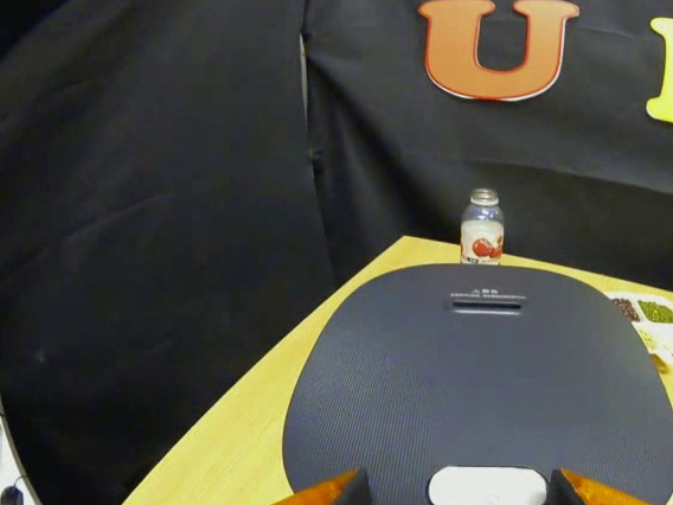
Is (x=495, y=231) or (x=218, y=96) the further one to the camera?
(x=218, y=96)

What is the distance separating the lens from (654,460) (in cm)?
10.3

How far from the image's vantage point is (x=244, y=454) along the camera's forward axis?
343mm

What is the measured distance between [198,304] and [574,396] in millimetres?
804

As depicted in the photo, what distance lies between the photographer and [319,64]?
0.794m

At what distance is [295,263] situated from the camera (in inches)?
37.49

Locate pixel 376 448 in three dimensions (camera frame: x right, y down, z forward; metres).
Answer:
(0.013, 0.104, 0.157)

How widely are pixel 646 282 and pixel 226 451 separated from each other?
0.777 metres

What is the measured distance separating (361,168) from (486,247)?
1.495 ft

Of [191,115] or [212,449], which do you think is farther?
[191,115]

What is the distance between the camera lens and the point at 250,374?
46.9 centimetres

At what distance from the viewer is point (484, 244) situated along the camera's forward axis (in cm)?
47.7

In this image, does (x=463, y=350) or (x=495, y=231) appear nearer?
(x=463, y=350)

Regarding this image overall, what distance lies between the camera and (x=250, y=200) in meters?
0.836

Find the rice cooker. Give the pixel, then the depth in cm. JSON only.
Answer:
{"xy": [476, 391], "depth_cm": 17.4}

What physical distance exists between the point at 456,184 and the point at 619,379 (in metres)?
0.622

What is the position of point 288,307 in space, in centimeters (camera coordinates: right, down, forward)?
(-12.8, 15.4, 97.3)

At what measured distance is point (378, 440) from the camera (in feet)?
0.529

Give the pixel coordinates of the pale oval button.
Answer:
(487, 491)
